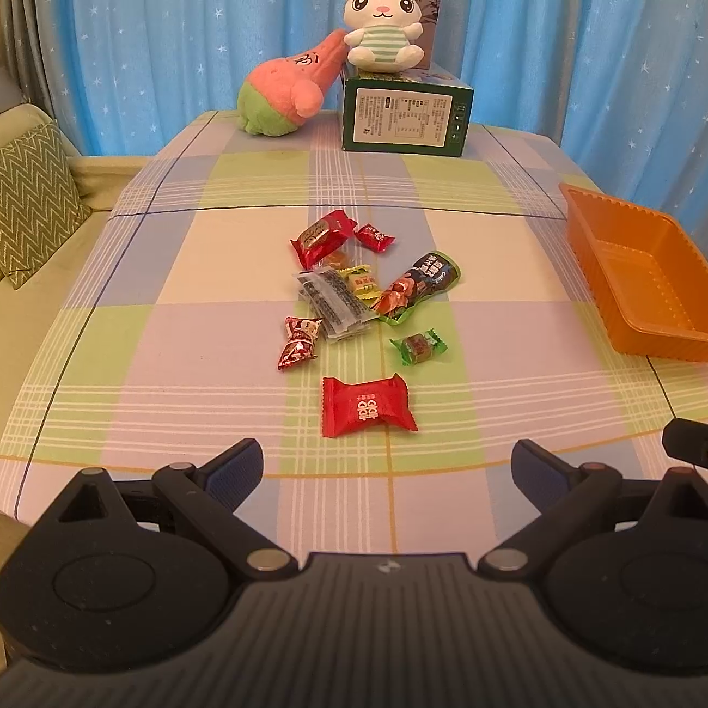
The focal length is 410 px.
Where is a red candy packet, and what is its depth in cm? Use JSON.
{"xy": [351, 409], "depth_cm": 28.9}
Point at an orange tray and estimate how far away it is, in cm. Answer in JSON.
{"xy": [663, 303], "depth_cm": 44.9}
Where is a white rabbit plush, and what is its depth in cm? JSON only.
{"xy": [385, 28], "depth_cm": 48.7}
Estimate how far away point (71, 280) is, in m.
0.813
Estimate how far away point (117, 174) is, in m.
0.952
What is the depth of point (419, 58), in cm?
50.8
